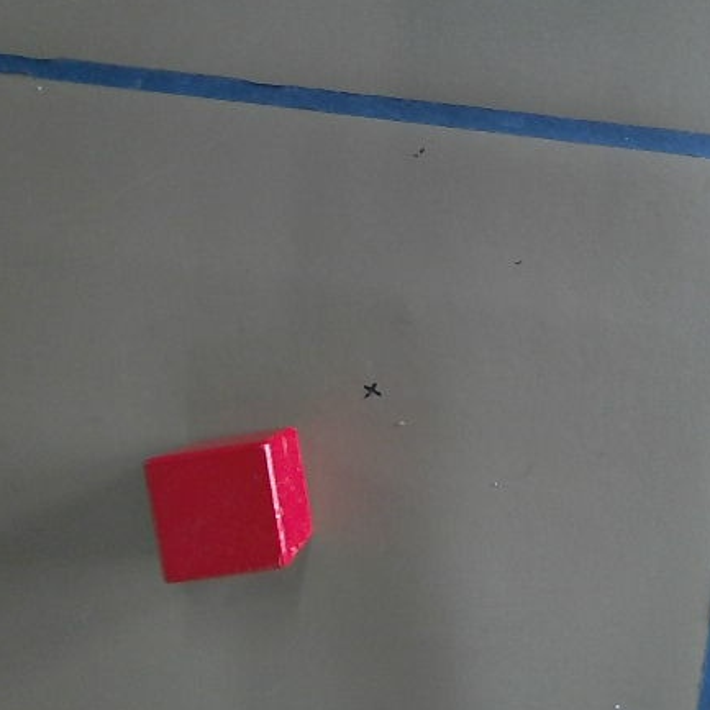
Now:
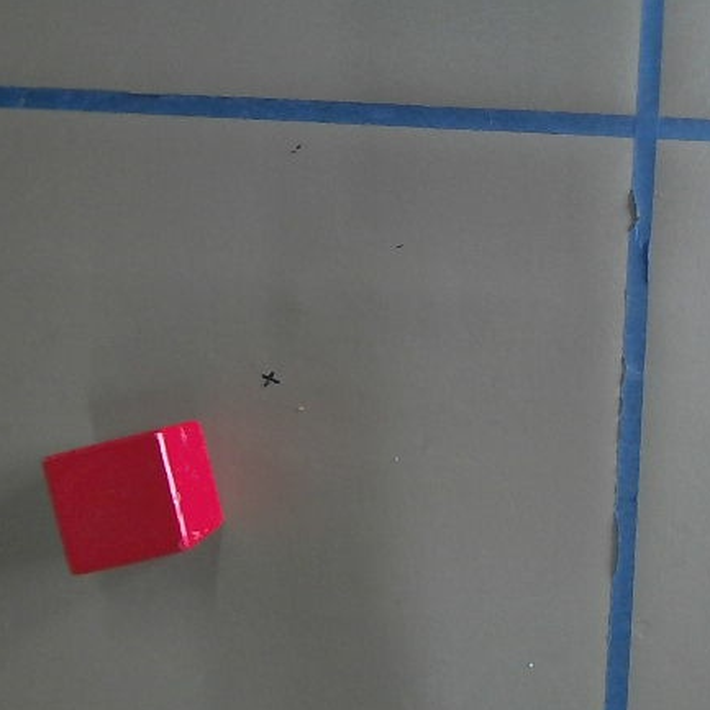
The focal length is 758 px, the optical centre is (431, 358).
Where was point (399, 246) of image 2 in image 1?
[517, 263]
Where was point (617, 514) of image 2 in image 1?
out of view
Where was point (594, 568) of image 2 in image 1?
[693, 613]
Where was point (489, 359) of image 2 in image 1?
[602, 389]
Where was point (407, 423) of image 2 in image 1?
[510, 448]
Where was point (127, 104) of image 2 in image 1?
[245, 92]
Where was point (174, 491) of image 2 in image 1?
[277, 505]
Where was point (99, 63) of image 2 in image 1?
[220, 47]
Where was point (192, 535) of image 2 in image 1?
[290, 551]
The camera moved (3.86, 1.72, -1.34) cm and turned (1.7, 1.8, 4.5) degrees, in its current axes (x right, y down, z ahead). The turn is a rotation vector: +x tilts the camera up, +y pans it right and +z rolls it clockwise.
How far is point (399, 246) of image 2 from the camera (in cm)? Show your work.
Match in image 1: (517, 263)
Lens distortion: small
Corrected for the turn = (517, 263) rotated by (-1.7, -1.8, -4.5) degrees = (486, 281)
Parallax in x = 486 - 399 = 87 px
Pixels from centre = 486 - 431 = 55 px
Depth = (focal length * move right - pixels from centre * move ahead) / parallax = (758 * 3.86 - 55 * (-1.34)) / 87 = (2925.88 - (-73.7)) / 87 = 2999.58 / 87 = 34.5 cm
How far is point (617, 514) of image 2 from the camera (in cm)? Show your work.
Match in image 1: out of view, so can't triangulate
Depth: about 34.4 cm
